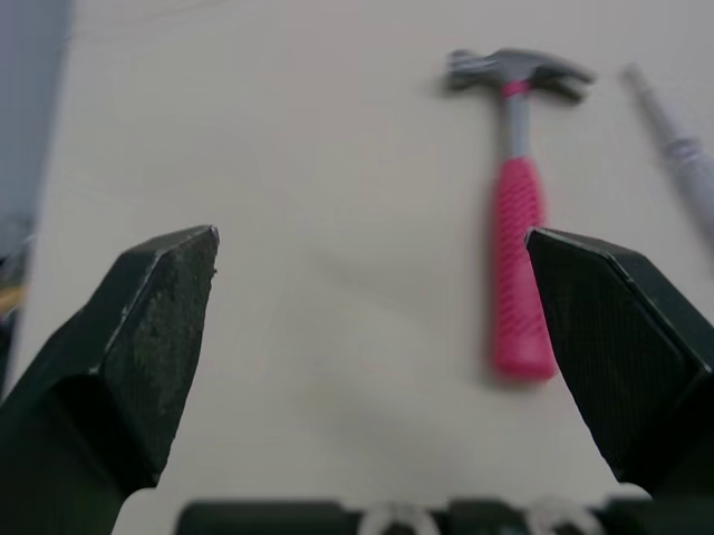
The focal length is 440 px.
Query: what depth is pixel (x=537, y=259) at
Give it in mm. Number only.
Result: 94
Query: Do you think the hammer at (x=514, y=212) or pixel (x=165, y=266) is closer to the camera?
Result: pixel (x=165, y=266)
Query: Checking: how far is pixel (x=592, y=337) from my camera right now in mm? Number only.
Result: 73
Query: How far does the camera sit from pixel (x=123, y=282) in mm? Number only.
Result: 64
